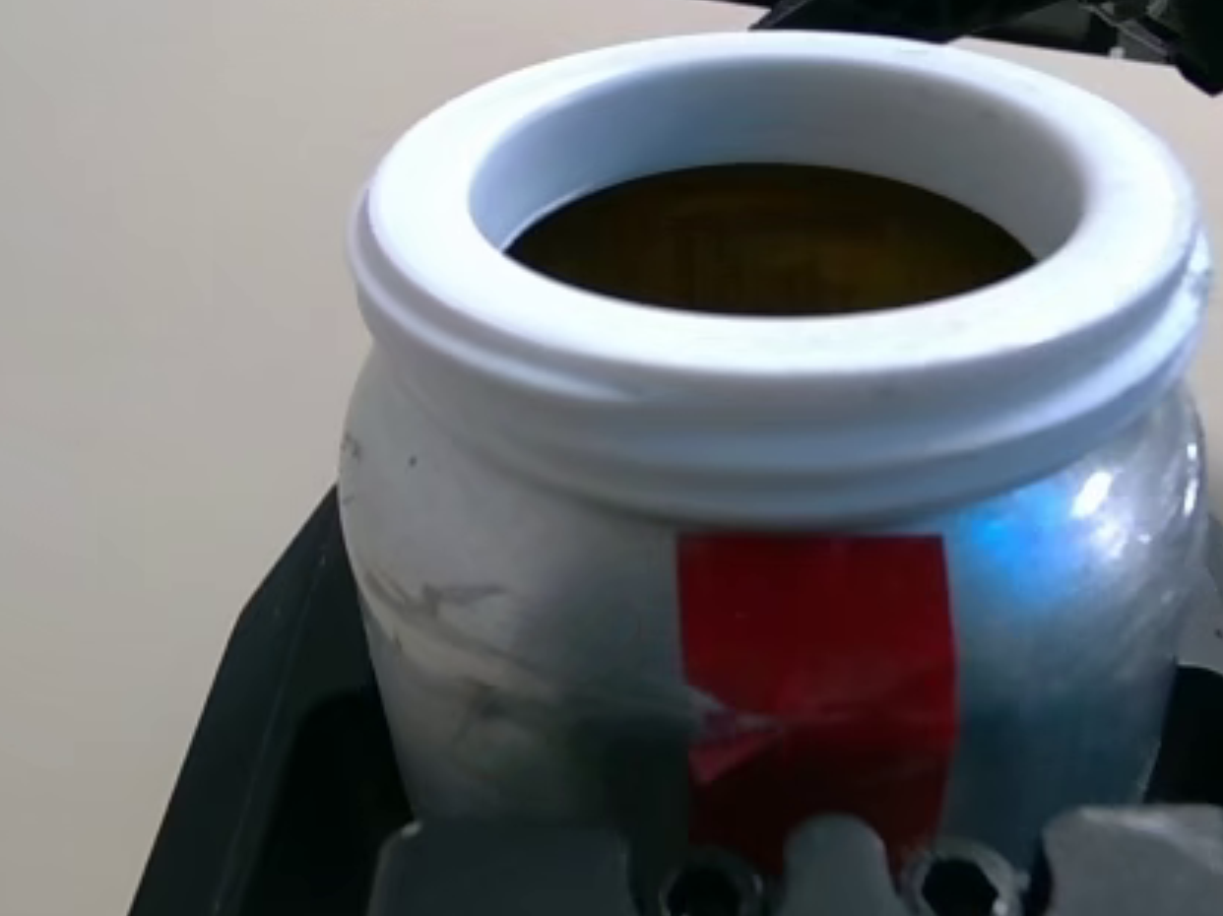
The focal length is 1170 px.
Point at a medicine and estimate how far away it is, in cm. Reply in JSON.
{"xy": [775, 465], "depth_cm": 6.4}
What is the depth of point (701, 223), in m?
0.101
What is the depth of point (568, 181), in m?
0.096
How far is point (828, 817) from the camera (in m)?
0.064
